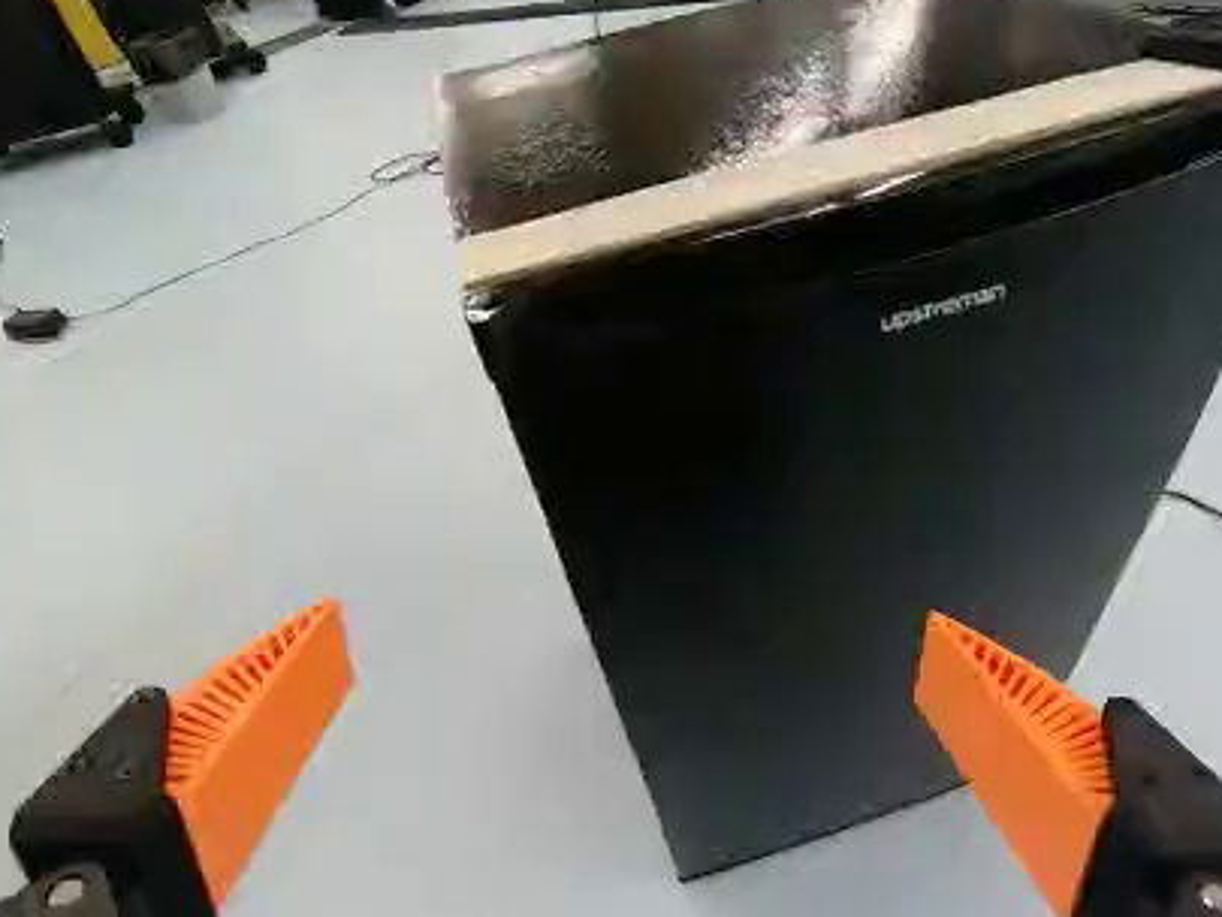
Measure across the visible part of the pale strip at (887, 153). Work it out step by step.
Actual size ≈ 42.2 cm
Edges: (462, 265), (1212, 69)
Apparent size = sqrt((1212 - 462)^2 + (265 - 69)^2) = 775 px
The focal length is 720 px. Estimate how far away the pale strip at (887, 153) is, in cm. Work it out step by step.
Depth = focal length * actual size / apparent size = 720 * 42.2 / 775 = 39.2 cm
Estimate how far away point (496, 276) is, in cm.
34.8
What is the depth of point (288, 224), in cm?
244.5
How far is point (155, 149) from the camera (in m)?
3.32
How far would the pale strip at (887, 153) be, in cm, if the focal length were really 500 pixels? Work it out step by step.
Depth = focal length * actual size / apparent size = 500 * 42.2 / 775 = 27.2 cm
